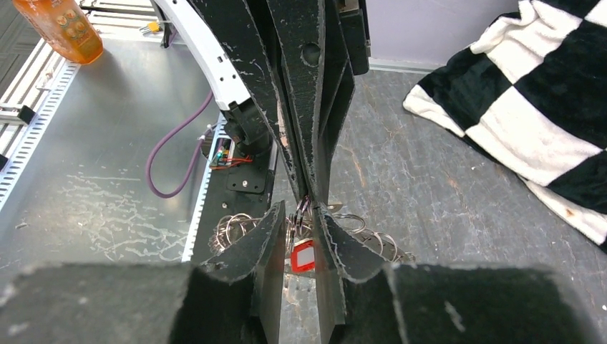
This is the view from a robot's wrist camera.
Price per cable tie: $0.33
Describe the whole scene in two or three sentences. A black gripper reaches into view above a worn grey surface, with dark jaws along the bottom edge. Loose coils of wire and a small red and white item lie beyond the jaws, and a black and cream checkered cloth is on the right. On the left there is a metal plate with a purple cable and an orange container near the top corner.
How much farther away does point (x=474, y=29) sit than point (x=89, y=178)? [meters] 0.101 metres
Please report the distance between the lens and point (x=285, y=24). [meters] 0.116 metres
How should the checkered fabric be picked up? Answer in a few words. Pinch a corner and lift gently.
What's the range from the camera to the orange bottle near (x=67, y=29)? [meters] 0.605 metres
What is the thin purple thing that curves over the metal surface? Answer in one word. Cable
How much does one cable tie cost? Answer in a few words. $0.33 each
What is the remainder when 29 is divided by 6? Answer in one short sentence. The remainder is 5.
